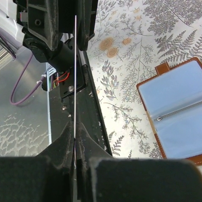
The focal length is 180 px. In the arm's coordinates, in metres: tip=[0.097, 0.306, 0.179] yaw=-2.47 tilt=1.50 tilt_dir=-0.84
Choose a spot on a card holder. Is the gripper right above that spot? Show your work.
Card holder: pixel (191, 126)
Where the gripper would land: (145, 170)
Gap right in the image ≈ 0.076 m
Gap up in the image ≈ 0.046 m
Image right, in the arm's axes = (cos(yaw), sin(yaw)) = (cos(-2.47), sin(-2.47)) = (-0.783, -0.622)
Image up, in the arm's axes = (-sin(yaw), cos(yaw)) = (0.622, -0.783)
Move = gap right × image right + gap up × image up = 0.076 × (-0.783, -0.622) + 0.046 × (0.622, -0.783) = (-0.031, -0.083) m
Target = tip + move = (0.097, 0.306) + (-0.031, -0.083) = (0.066, 0.223) m
Distance to move = √((-0.031)² + (-0.083)²) = 0.089 m
Lined up (within 0.02 m)? 0.089 ≥ 0.02, so no
